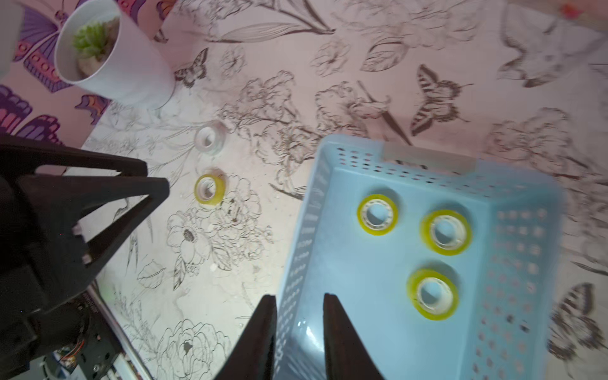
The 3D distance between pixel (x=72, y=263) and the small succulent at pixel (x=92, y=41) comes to 38.1 centimeters.
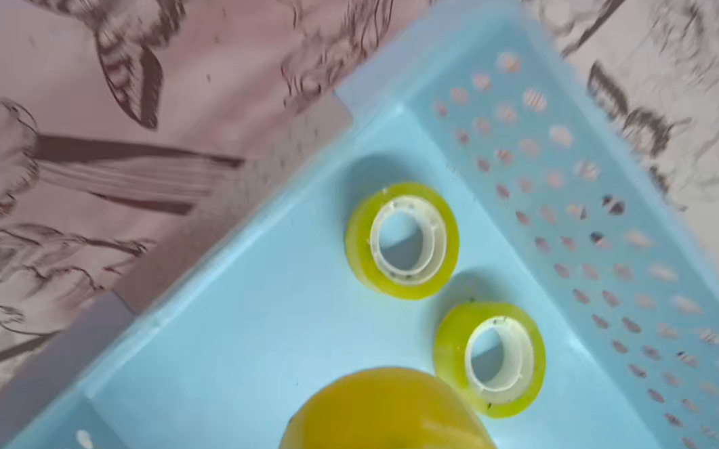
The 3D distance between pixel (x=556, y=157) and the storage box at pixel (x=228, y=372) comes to 15.8 centimeters.
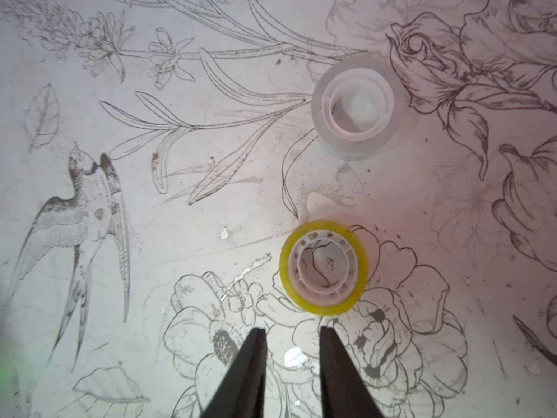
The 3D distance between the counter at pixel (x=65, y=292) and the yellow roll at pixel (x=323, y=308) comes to 18.3 centimeters.
